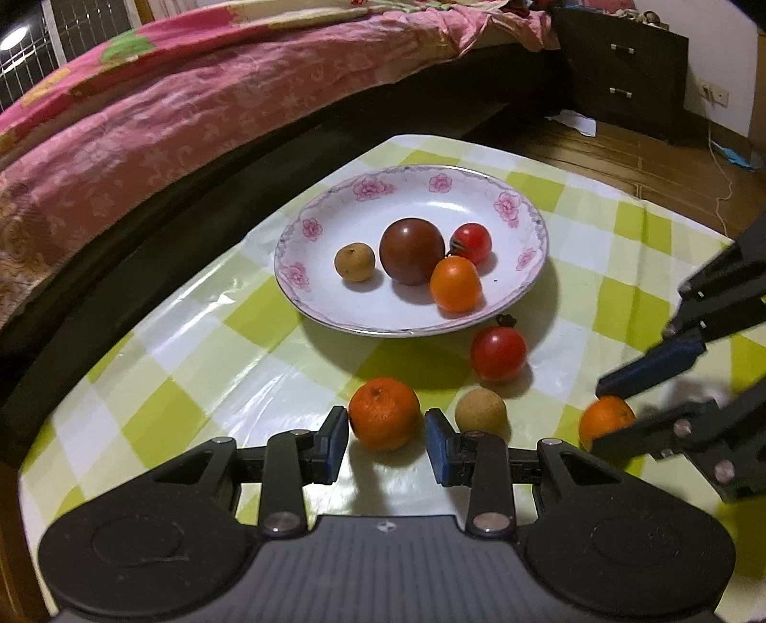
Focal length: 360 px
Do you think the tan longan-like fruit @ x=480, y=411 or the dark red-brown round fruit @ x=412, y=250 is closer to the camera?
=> the tan longan-like fruit
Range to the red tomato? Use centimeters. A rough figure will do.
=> ~22 cm
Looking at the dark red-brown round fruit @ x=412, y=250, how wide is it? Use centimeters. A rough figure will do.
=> ~4 cm
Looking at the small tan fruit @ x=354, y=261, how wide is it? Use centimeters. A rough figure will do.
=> ~3 cm
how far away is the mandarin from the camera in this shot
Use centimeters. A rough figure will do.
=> ~15 cm
